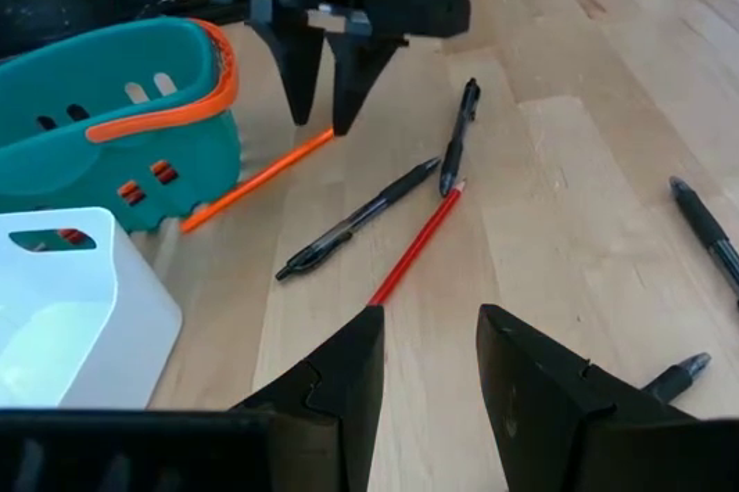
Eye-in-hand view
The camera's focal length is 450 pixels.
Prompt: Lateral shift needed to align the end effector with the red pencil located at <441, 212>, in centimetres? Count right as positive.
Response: 2.2

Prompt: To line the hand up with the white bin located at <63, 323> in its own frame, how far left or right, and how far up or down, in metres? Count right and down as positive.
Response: (-0.230, 0.093)

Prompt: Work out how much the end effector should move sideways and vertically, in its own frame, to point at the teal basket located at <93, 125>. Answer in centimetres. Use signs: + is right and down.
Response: (-18.5, -3.4)

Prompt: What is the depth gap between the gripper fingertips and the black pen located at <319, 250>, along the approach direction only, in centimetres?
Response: 17.7

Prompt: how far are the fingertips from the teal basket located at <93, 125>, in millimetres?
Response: 255

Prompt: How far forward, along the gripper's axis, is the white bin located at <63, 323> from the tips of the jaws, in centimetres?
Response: 16.3

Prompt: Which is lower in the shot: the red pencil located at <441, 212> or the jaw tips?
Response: The jaw tips.

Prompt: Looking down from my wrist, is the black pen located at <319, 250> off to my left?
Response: Yes.

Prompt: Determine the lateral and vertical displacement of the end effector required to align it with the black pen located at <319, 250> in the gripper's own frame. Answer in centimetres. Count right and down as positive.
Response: (-5.8, 4.6)

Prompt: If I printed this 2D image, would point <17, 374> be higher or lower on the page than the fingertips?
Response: Lower.

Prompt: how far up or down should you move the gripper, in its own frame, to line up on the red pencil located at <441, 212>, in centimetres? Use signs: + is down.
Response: 2.4

